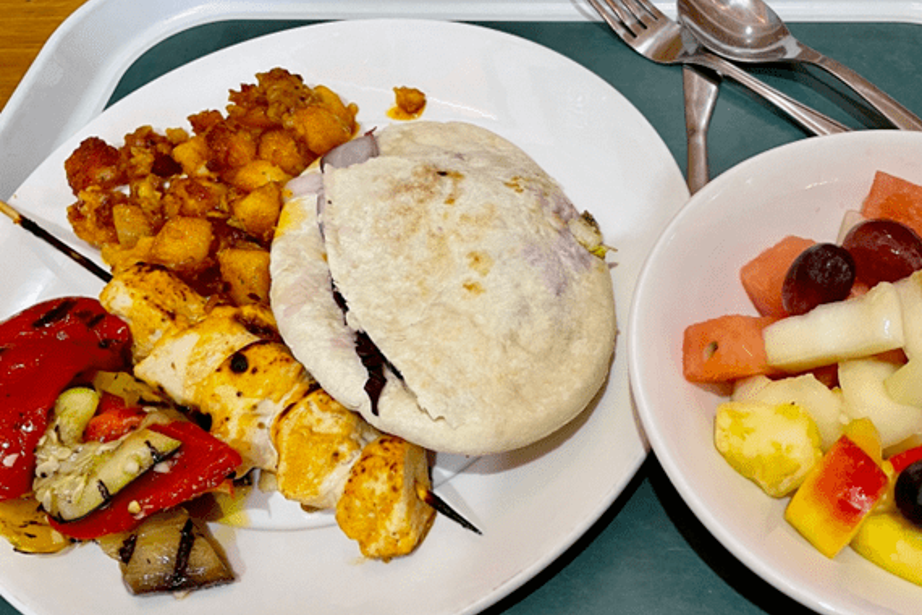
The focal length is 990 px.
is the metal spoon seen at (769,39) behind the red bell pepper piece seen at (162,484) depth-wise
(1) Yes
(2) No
1
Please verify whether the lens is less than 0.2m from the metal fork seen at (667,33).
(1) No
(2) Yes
1
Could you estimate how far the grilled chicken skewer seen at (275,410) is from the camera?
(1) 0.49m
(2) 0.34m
2
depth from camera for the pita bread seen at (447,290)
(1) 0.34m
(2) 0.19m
1
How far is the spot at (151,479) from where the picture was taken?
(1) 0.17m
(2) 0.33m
2
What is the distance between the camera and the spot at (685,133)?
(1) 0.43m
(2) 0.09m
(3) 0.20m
1
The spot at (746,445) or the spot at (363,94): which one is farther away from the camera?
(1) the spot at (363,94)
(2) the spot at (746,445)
1
